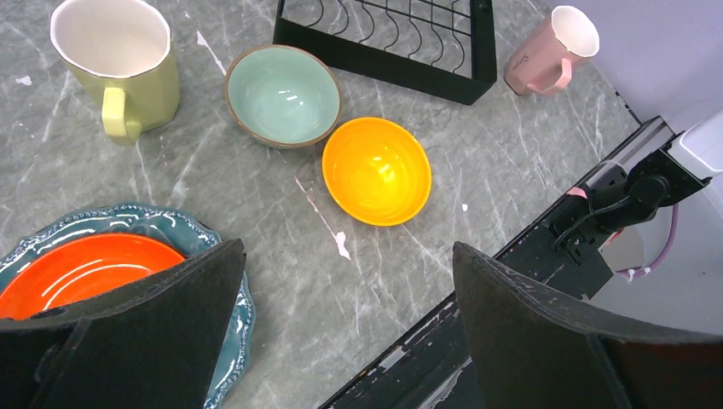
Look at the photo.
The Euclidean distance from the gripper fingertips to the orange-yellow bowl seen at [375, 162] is 29.4 cm.
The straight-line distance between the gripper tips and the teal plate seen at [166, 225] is 24.5 cm.
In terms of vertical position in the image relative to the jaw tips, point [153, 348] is further down.
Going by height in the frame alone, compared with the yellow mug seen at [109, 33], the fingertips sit lower.
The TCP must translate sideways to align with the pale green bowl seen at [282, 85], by 8.4 cm left.
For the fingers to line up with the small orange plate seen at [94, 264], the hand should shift 21.7 cm left.
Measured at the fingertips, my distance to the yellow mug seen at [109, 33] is 30.8 cm.
